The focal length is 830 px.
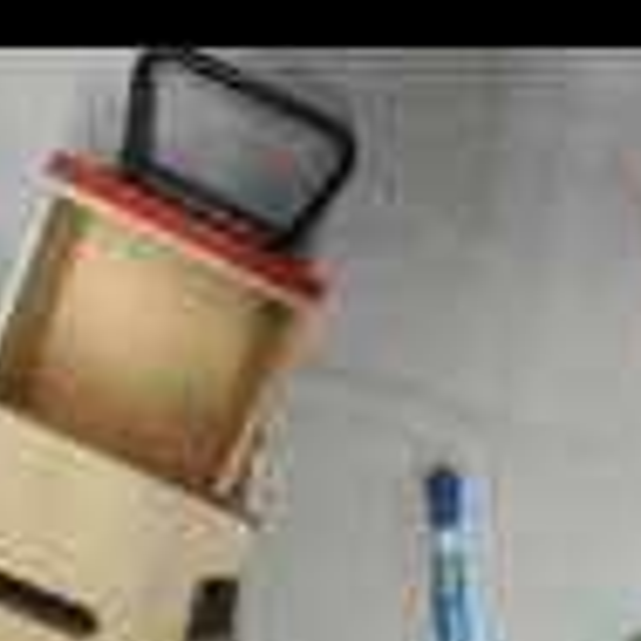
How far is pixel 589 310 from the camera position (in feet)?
1.47

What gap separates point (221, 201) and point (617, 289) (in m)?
0.21

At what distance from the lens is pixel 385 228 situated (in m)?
0.43

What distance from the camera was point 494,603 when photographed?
47.3 centimetres

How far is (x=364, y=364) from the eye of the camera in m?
0.45

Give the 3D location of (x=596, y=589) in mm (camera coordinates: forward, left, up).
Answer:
(474, -165, -159)

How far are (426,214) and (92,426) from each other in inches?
7.93

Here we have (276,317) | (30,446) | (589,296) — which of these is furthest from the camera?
(589,296)

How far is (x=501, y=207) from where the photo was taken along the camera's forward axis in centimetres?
43.7

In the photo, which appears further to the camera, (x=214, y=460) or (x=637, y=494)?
(x=637, y=494)

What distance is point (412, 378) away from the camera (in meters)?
0.45

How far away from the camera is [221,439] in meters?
0.42

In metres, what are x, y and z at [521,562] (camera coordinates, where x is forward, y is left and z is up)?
(0.469, -0.118, -0.141)

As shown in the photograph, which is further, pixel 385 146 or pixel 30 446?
pixel 385 146

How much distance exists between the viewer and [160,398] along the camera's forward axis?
0.42 meters

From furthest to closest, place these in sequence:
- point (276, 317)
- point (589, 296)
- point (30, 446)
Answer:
point (589, 296)
point (276, 317)
point (30, 446)

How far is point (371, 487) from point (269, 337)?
11.3cm

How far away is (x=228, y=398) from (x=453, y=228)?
14.3 cm

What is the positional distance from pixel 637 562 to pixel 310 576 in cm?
19.3

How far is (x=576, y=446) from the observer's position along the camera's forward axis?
0.46 m

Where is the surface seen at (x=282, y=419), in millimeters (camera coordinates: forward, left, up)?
(449, 20, -54)

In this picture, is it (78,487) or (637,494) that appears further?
(637,494)

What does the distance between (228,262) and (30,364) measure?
0.436 ft
